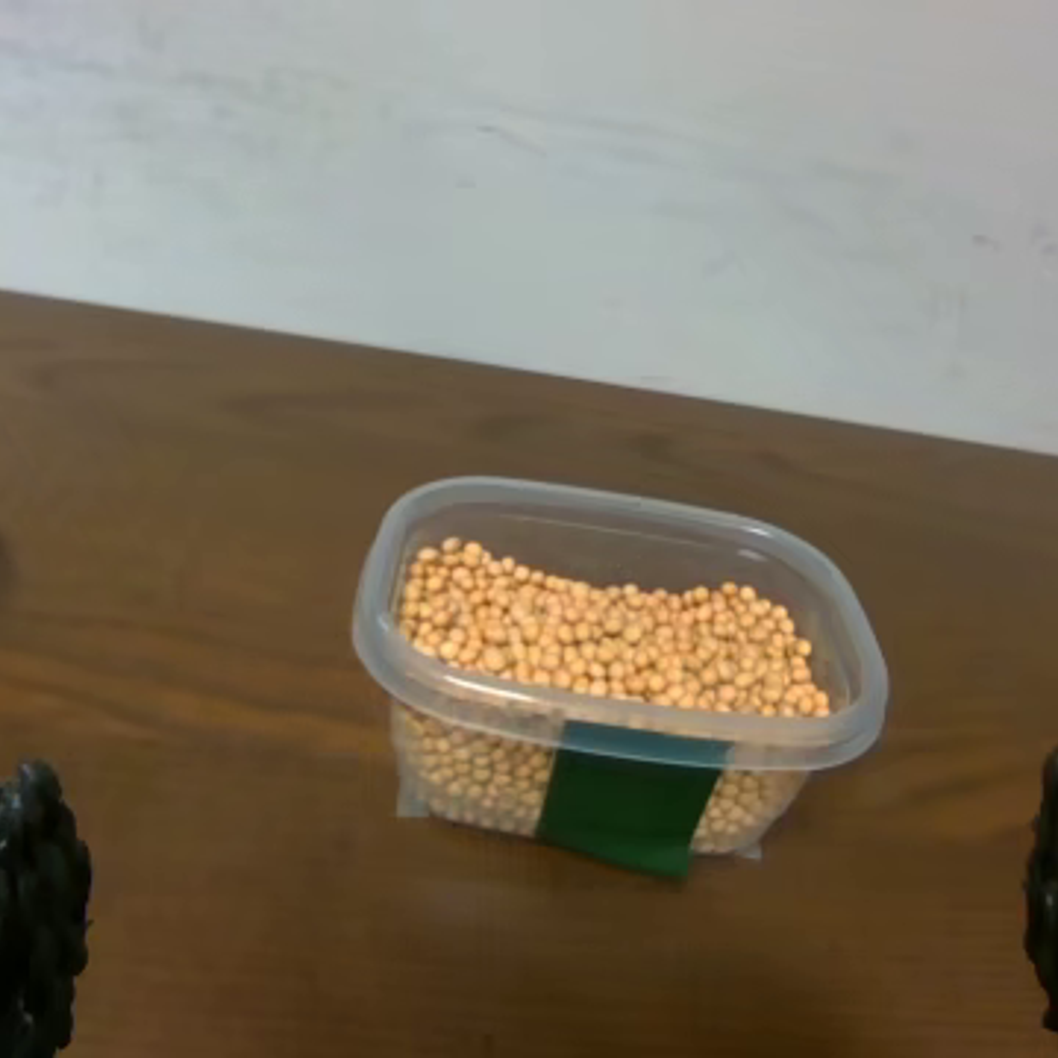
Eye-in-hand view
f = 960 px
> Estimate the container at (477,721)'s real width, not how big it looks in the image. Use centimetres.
15.2
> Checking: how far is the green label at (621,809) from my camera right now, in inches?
11.0
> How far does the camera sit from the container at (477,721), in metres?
0.252
